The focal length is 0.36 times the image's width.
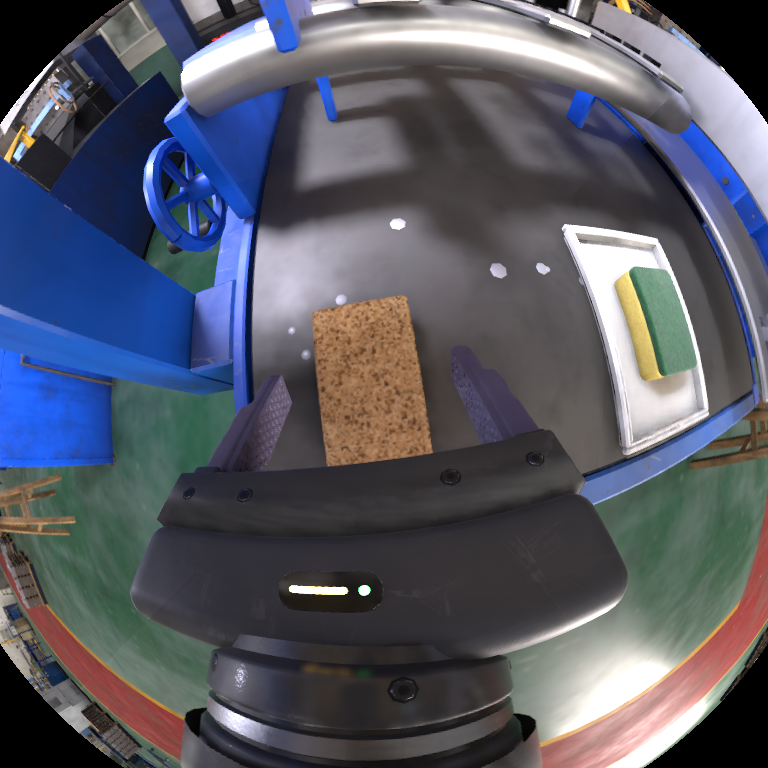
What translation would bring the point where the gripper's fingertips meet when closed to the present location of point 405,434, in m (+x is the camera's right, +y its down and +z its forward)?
(0.022, 0.033, 0.003)

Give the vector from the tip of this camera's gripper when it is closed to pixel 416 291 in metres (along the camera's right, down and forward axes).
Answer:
(0.034, -0.064, 0.045)

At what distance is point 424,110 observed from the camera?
23.8cm

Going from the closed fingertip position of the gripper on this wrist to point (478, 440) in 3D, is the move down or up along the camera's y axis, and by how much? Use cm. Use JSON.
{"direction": "down", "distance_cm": 4.3}

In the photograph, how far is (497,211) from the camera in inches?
8.05

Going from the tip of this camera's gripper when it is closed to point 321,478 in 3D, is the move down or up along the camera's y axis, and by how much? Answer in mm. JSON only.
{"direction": "down", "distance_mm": 27}

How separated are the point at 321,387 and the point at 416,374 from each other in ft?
0.185

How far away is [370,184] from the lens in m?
0.219

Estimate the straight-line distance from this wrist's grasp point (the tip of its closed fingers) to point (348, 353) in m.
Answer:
0.022

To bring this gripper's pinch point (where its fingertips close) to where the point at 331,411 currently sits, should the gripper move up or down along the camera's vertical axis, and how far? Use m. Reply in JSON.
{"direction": "down", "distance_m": 0.020}

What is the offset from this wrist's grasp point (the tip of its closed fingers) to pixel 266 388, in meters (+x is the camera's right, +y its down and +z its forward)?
(-0.051, 0.007, -0.016)

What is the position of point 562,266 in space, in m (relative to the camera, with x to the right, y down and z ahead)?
(0.154, -0.101, 0.192)

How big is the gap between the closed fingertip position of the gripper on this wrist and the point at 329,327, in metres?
0.042

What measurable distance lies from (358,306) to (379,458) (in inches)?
3.63

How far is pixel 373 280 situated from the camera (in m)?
0.202

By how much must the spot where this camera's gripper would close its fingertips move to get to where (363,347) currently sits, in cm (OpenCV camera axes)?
(-0.3, -1.7, 1.2)

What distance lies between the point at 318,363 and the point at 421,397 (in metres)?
0.064

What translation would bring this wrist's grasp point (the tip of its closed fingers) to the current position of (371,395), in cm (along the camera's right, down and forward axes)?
(0.2, 1.1, 0.8)

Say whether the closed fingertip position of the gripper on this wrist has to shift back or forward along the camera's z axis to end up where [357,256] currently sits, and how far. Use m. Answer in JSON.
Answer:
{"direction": "forward", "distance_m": 0.054}

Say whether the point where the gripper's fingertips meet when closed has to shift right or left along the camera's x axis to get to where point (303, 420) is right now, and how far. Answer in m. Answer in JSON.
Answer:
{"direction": "left", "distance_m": 0.047}
